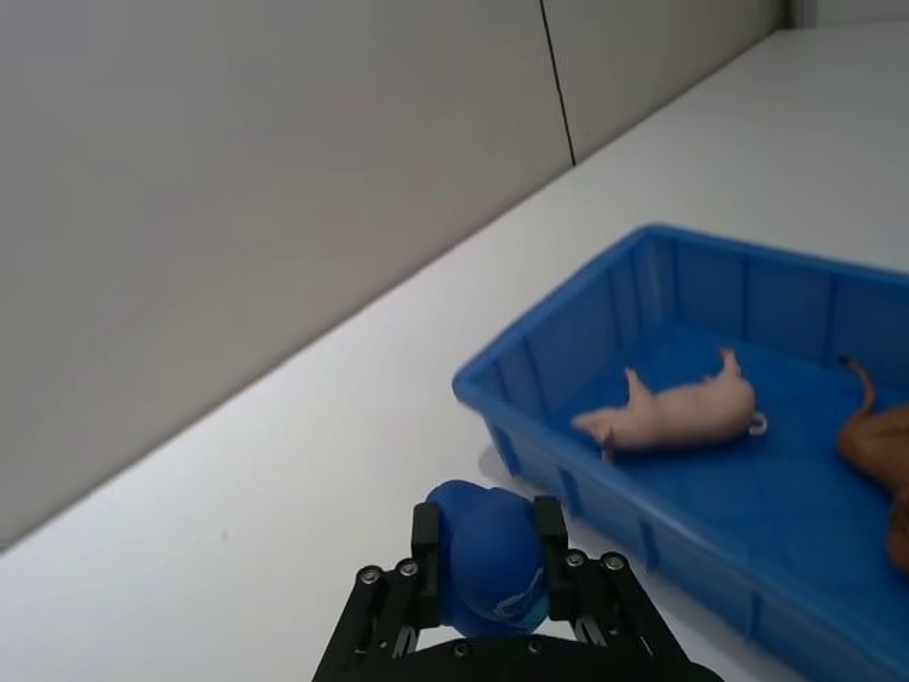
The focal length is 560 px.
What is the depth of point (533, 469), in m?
0.298
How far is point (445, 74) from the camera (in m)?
0.513
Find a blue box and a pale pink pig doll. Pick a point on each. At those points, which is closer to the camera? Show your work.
Blue box: at (764, 524), depth: about 25.3 cm
Pale pink pig doll: at (708, 412), depth: about 28.2 cm
Compare the depths: 25.3 < 28.2
Closer: blue box
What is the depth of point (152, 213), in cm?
40.7
